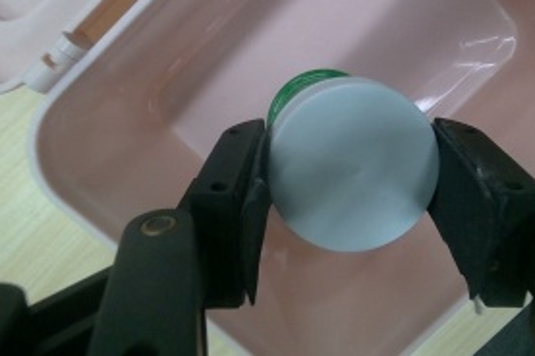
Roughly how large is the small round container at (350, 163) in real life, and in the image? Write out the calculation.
Actual size ≈ 4.0 cm
Edge pixels: (353, 76), (353, 252)
Apparent size = 252 - 76 = 176 px
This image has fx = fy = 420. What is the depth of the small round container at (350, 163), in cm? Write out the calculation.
Distance from the camera = focal length × actual size / apparent size = 420 × 4.0 / 176 = 9.5 cm
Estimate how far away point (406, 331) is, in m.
0.17
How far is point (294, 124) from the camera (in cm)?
9.2
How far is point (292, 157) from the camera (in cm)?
9.3
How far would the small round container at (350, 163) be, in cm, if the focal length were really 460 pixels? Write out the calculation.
Distance from the camera = focal length × actual size / apparent size = 460 × 4.0 / 176 = 10.5 cm
